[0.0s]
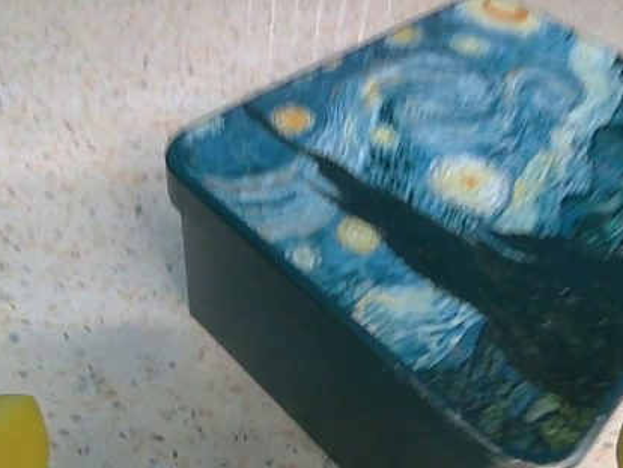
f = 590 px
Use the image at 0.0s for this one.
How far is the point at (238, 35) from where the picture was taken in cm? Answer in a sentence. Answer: It's 34.7 cm away.
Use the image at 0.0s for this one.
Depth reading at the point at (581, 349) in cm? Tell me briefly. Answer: Maybe 13.2 cm.
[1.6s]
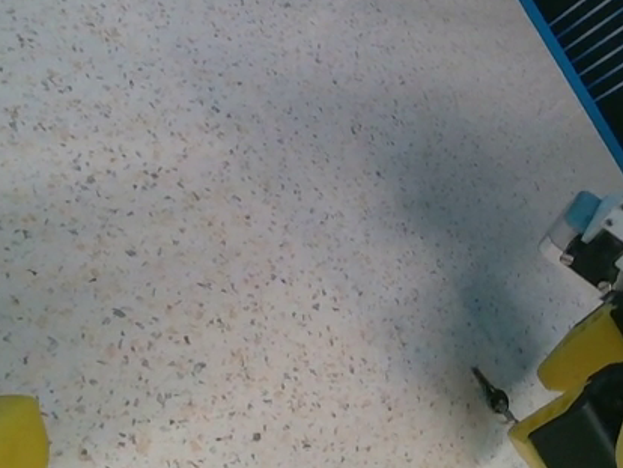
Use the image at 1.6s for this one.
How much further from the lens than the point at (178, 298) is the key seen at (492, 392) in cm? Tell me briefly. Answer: Just about 9.2 cm.
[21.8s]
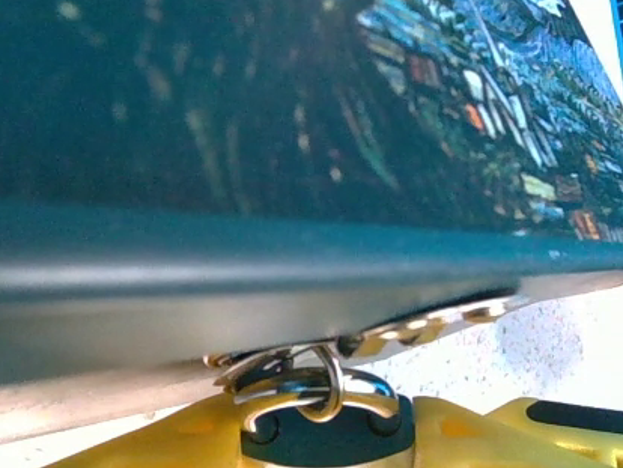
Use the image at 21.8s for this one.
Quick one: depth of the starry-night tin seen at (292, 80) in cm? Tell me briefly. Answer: Around 5.5 cm.
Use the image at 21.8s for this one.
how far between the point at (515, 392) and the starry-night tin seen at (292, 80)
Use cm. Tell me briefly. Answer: roughly 27.9 cm
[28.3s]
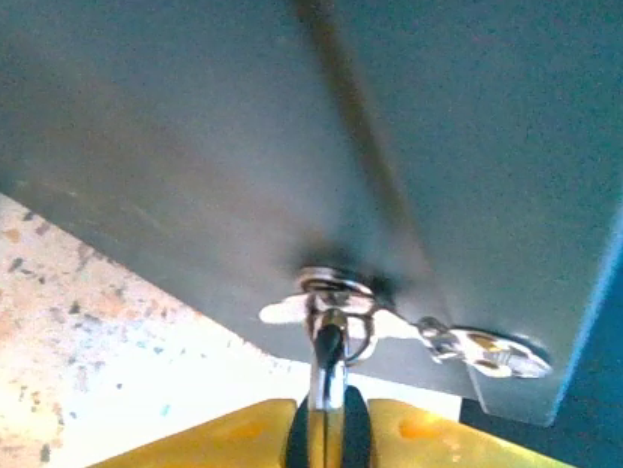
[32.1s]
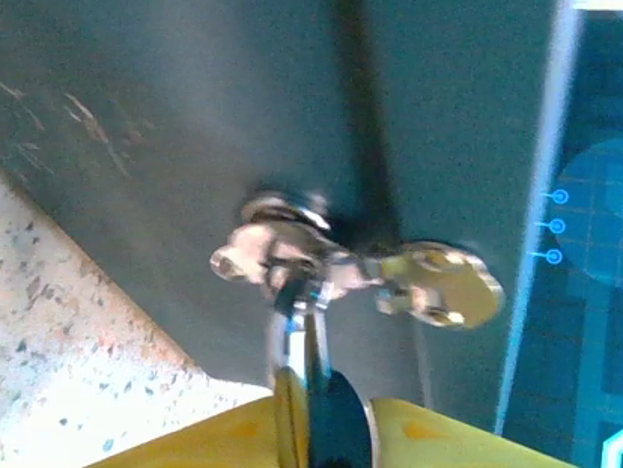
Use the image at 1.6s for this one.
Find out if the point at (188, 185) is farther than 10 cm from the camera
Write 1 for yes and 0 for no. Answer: 1
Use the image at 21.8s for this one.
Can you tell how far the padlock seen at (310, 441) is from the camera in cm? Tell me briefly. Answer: About 8.0 cm from the camera.
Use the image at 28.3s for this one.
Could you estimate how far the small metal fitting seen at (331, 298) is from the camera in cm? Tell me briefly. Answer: 8.0 cm from the camera.
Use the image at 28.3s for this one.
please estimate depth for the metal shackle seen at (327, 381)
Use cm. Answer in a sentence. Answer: I'd say 7.6 cm.
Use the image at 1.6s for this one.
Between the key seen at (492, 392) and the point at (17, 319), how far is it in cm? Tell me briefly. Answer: About 25.3 cm.
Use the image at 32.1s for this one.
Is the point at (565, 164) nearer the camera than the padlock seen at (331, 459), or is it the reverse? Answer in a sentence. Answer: It's the padlock seen at (331, 459).
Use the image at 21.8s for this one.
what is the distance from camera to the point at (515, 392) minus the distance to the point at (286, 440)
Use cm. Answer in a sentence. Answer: The gap is 21.6 cm.
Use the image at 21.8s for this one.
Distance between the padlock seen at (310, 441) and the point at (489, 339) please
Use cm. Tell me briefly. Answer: Somewhere around 22.0 cm.
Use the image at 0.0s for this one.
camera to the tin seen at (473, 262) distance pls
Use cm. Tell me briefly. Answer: Roughly 14.6 cm from the viewpoint.
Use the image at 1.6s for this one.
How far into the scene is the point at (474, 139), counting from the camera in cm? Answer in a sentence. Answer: The camera is 45.4 cm from the point at (474, 139).
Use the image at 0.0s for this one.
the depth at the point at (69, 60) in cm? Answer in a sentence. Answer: I'd estimate 31.3 cm.
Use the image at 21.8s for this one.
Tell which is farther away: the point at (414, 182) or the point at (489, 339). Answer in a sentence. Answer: It's the point at (489, 339).
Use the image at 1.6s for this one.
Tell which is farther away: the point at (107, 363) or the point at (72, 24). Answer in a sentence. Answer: The point at (72, 24) is further.
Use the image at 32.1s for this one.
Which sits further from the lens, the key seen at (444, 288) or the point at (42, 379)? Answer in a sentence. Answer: The point at (42, 379), it's more distant.
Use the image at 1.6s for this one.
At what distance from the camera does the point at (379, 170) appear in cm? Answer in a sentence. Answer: I'd estimate 36.5 cm.
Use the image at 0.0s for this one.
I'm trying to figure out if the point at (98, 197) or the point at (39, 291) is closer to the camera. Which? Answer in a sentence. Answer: That's the point at (39, 291).
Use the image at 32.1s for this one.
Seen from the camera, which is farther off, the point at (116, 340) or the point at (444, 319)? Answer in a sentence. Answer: The point at (116, 340) is further away.
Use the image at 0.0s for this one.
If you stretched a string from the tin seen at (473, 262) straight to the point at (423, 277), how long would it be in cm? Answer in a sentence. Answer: I'd say 1.5 cm.
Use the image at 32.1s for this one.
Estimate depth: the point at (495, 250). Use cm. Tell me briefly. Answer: Somewhere near 6.6 cm.
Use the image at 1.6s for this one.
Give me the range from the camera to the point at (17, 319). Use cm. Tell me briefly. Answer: 20.5 cm or so.
